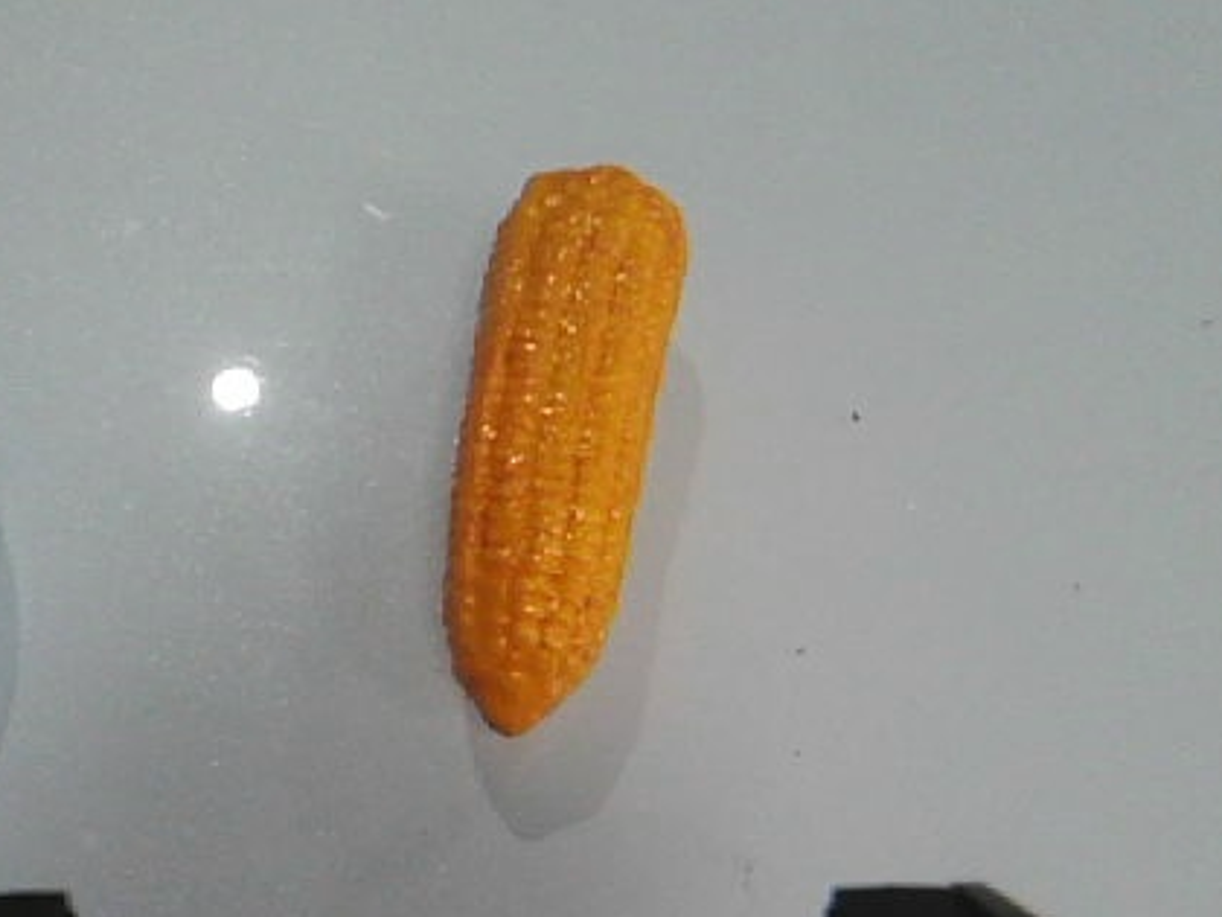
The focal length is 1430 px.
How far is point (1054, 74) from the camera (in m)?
0.398
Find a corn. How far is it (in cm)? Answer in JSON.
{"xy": [586, 272], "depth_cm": 32.3}
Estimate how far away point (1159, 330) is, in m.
0.366
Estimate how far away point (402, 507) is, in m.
0.348
